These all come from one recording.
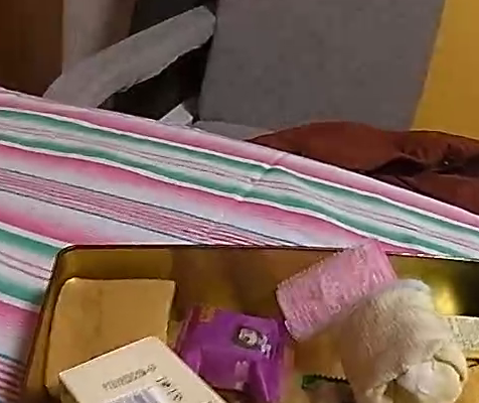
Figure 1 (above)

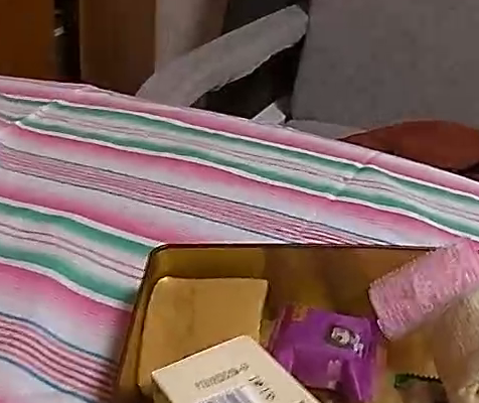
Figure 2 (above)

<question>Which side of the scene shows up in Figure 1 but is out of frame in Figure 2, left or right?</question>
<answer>right</answer>
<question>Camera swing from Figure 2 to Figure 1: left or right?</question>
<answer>right</answer>
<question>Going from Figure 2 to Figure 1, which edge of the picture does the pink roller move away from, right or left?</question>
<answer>right</answer>
